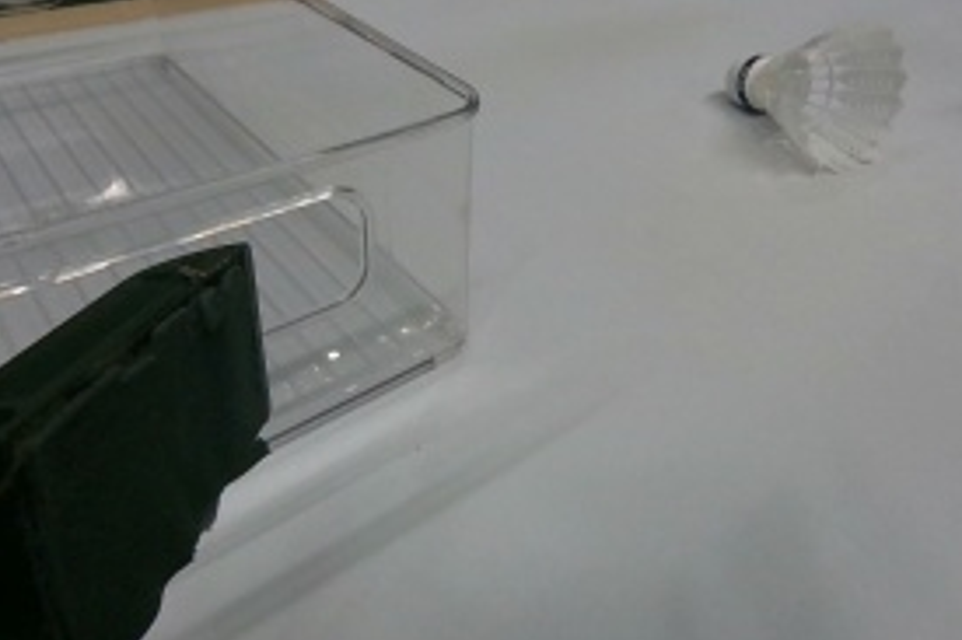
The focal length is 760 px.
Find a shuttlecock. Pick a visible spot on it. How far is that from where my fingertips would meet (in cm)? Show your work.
Where the fingertips would meet: at (631, 299), depth ≈ 11.4 cm
Shuttlecock: at (820, 92), depth ≈ 33.0 cm
Forward = object depth - fingertip depth = 33.0 - 11.4 = 21.6 cm
Right of the fingertips ≈ 10.1 cm
Down from the fingertips ≈ -7.6 cm
Distance = √(forward² + right² + down²) = √(21.6² + 10.1² + (-7.6)²) = 25.0 cm
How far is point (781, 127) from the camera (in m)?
0.35
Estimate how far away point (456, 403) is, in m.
0.20
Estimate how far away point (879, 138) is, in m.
0.35
